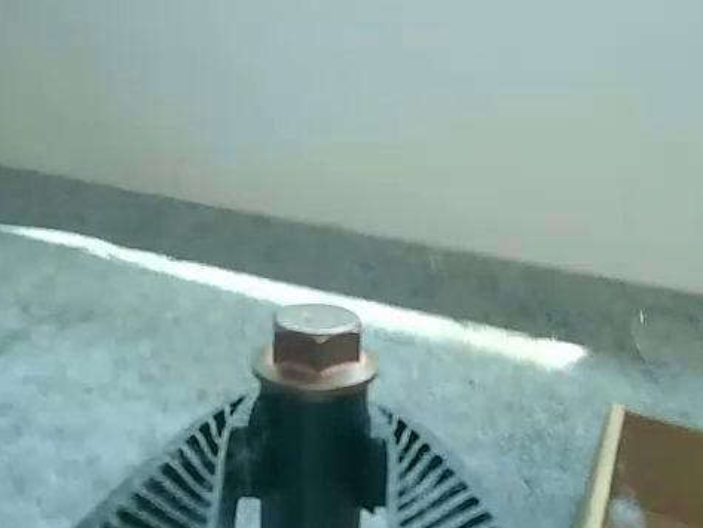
> I want the one farther from the camera, the spot at pixel 98,158 or the spot at pixel 697,249.
spot at pixel 98,158
> I want the one farther from the camera, the spot at pixel 28,12 or the spot at pixel 648,84.
spot at pixel 28,12
> I want the one farther from the camera, the spot at pixel 629,84 or the spot at pixel 262,238.
spot at pixel 262,238
> Where along the depth axis is the spot at pixel 138,265, counting from the camera? Answer in cm.
45.1
> What distance is there between the spot at pixel 98,158 and the spot at pixel 648,84? Answer in cm.
42.9
